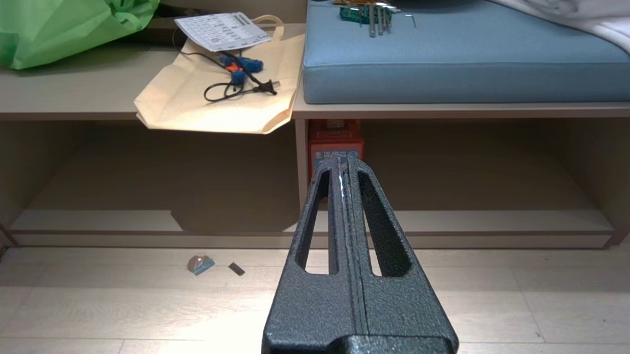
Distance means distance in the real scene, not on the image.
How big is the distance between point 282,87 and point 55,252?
786 mm

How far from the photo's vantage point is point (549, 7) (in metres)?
0.741

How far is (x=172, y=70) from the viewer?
80.4 cm

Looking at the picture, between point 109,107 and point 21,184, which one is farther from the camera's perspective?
point 21,184

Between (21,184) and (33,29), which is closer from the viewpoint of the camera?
(33,29)

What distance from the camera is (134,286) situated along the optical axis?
34.79 inches

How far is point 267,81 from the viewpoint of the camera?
2.579 ft

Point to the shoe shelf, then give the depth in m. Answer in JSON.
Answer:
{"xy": [480, 222], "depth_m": 0.936}

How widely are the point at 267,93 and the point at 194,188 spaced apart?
44.2 centimetres

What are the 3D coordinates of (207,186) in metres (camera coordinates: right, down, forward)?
(-0.312, 0.026, 1.038)

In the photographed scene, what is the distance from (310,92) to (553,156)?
2.846ft

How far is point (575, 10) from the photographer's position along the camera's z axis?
700 millimetres

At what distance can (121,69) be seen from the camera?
0.841 meters

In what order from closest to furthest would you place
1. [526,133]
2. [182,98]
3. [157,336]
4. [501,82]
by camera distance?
[501,82]
[182,98]
[157,336]
[526,133]

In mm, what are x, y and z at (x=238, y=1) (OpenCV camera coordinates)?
(-222, -513, 1046)

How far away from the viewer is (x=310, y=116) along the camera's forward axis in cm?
70.7

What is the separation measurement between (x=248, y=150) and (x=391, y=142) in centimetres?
46.4

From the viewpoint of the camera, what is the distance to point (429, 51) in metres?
0.674
